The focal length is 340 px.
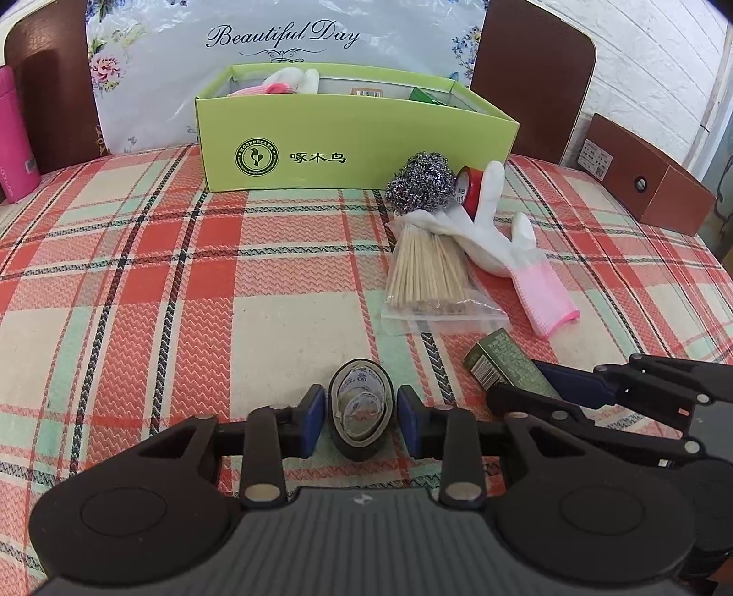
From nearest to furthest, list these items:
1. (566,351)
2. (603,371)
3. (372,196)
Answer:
(603,371)
(566,351)
(372,196)

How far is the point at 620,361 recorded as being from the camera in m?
0.208

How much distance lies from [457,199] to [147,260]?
0.247m

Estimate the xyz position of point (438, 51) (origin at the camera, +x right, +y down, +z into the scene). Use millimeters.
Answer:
(92, -312, 317)

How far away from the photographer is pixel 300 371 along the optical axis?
0.173 metres

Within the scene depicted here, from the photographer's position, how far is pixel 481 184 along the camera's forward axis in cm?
24.8

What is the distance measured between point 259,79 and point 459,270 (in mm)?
309

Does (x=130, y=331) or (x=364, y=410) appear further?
(x=130, y=331)

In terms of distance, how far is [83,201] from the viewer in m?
0.244

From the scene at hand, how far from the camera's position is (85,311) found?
0.171 meters

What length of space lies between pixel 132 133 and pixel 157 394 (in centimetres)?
36.2

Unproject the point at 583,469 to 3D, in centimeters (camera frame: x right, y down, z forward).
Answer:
(5.0, 3.6, 5.8)

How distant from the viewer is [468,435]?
0.275 ft

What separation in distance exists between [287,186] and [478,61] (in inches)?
12.04

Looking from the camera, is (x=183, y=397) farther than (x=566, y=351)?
No

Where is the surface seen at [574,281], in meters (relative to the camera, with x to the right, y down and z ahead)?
(0.190, -0.026, 0.262)

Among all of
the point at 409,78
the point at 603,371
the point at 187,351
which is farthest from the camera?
the point at 409,78

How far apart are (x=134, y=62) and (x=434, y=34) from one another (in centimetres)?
35.4

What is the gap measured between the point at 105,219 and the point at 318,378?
9.40 inches

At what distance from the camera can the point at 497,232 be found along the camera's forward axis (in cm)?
27.0

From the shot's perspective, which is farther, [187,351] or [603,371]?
[187,351]

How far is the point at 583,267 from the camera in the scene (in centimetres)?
27.8

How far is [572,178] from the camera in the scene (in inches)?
16.09
